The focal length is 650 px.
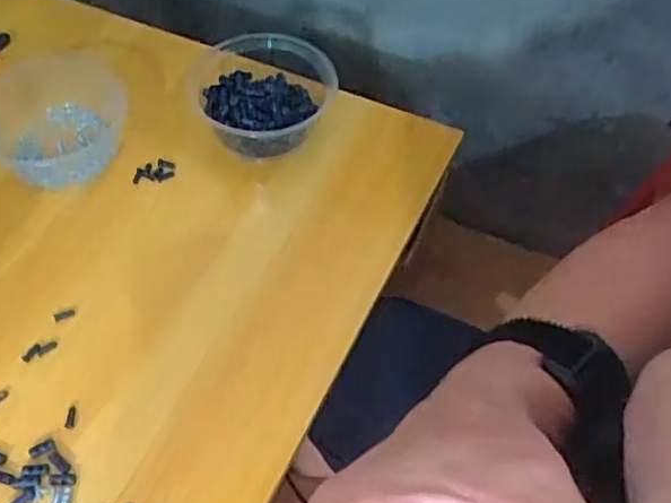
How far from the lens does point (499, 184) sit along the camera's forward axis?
1070 mm

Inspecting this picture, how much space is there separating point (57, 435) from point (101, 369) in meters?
0.059

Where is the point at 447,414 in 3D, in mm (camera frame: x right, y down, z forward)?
(36, 54, 219)

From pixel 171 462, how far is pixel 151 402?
4.9 centimetres

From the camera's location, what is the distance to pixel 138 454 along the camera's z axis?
17.71 inches

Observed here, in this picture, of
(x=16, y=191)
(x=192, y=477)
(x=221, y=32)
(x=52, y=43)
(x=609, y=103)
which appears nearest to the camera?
(x=192, y=477)

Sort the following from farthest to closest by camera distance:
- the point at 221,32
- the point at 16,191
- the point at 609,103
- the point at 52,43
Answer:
1. the point at 221,32
2. the point at 609,103
3. the point at 52,43
4. the point at 16,191

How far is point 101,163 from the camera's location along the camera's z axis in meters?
0.587

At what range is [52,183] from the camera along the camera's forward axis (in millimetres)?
571

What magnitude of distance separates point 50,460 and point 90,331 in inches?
4.18

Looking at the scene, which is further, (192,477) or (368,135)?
(368,135)

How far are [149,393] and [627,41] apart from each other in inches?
31.30

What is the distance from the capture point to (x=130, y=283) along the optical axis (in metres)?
0.534

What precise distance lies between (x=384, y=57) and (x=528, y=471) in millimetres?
866

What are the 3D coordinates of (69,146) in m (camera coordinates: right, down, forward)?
(-0.254, -0.100, 0.598)

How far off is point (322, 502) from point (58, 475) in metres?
0.324

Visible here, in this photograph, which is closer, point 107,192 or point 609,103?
point 107,192

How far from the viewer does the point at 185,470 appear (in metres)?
0.451

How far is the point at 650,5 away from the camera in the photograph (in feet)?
2.953

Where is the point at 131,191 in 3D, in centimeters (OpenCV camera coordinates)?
(-18.9, -5.5, 58.4)

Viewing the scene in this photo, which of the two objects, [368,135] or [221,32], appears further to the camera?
[221,32]

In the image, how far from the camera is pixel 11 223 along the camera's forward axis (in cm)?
54.9

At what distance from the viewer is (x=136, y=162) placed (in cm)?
59.2
